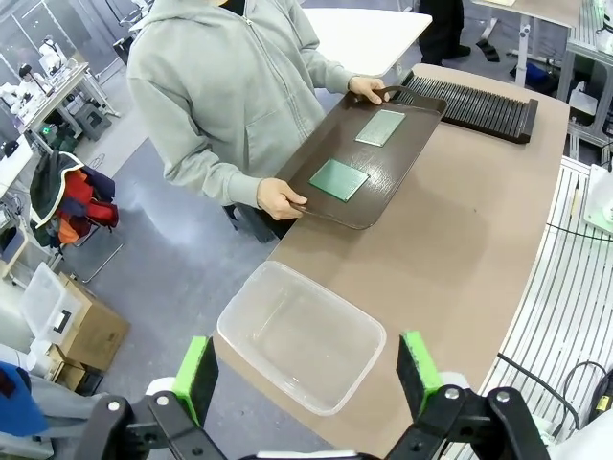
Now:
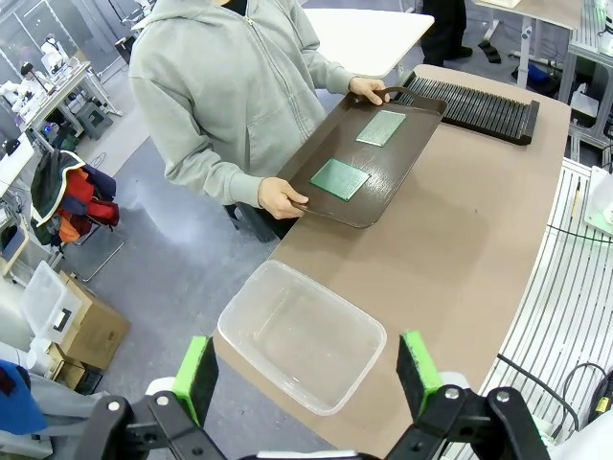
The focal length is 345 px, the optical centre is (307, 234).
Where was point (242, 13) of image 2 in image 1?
[240, 13]
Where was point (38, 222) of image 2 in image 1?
[38, 224]
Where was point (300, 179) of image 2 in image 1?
[299, 180]
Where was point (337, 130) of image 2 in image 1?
[336, 130]
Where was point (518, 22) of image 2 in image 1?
[516, 21]
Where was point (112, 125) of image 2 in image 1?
[111, 126]
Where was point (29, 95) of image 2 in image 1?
[27, 96]
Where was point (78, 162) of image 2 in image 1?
[76, 163]
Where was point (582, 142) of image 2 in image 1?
[581, 140]
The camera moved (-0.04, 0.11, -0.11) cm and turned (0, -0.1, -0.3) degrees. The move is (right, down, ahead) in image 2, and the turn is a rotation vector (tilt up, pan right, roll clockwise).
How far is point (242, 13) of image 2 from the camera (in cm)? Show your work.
Same point in image 1: (240, 13)
Lens distortion: too large to triangulate
Estimated depth: about 66.8 cm
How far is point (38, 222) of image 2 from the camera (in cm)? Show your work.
Same point in image 1: (38, 224)
Lens distortion: too large to triangulate
Estimated depth: about 183.5 cm
